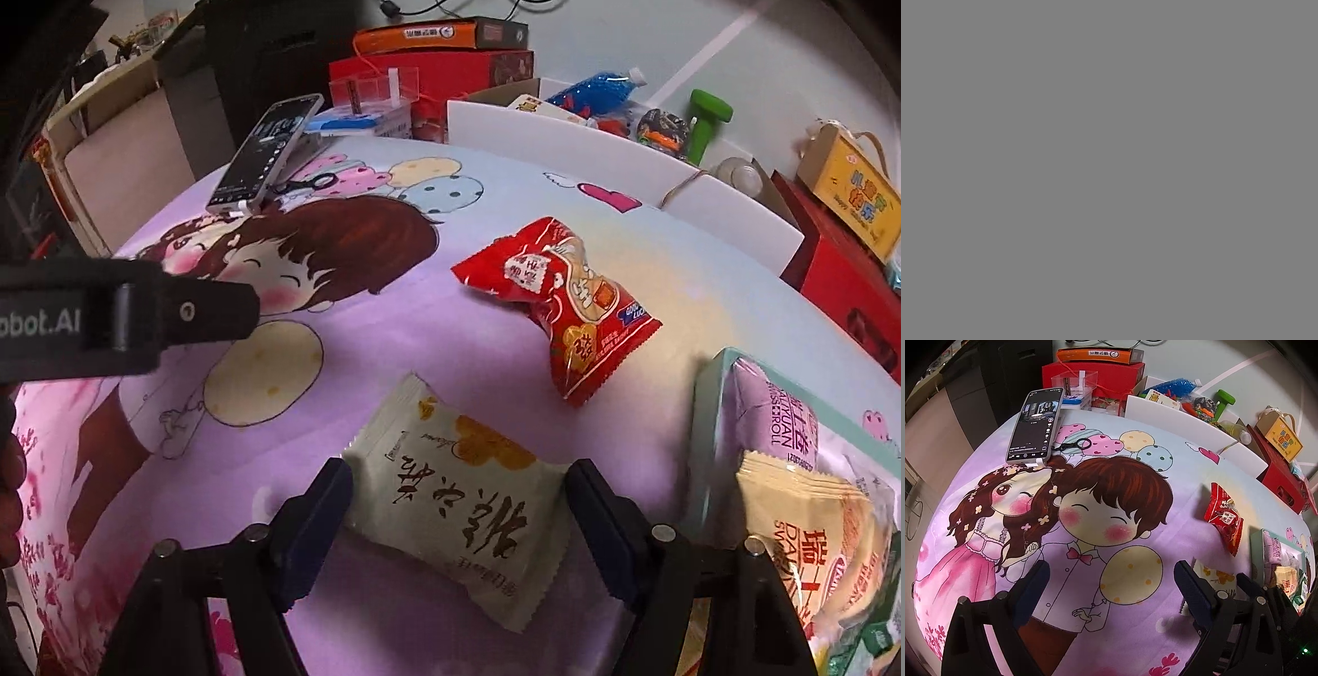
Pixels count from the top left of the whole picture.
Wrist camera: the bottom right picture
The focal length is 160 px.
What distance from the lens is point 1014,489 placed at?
0.177 m

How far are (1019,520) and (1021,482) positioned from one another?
54mm

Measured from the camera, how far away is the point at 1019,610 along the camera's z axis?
61 millimetres

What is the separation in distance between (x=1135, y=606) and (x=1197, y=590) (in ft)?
0.274

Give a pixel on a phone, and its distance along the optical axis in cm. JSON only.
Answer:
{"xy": [1034, 428], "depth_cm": 20.1}

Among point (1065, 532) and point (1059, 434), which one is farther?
point (1059, 434)

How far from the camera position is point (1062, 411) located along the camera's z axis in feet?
0.926

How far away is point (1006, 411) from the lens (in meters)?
0.311

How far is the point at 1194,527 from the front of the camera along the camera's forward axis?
0.183m

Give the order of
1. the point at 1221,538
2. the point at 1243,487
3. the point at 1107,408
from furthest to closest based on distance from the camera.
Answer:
the point at 1107,408 → the point at 1243,487 → the point at 1221,538

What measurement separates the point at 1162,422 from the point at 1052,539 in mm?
323

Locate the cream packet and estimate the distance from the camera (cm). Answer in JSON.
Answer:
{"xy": [1215, 577], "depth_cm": 15.0}

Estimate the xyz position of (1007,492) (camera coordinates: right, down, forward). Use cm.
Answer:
(-13.5, -3.4, 17.4)

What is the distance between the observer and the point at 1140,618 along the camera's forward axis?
0.134 metres

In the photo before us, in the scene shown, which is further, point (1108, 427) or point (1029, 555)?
point (1108, 427)

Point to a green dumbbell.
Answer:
[1225, 402]

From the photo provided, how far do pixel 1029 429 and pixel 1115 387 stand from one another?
0.981 feet

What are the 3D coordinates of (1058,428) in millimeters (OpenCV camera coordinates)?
(-95, -163, 245)

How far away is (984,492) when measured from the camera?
173mm

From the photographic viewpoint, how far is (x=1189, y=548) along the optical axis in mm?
170

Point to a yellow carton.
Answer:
(1282, 438)
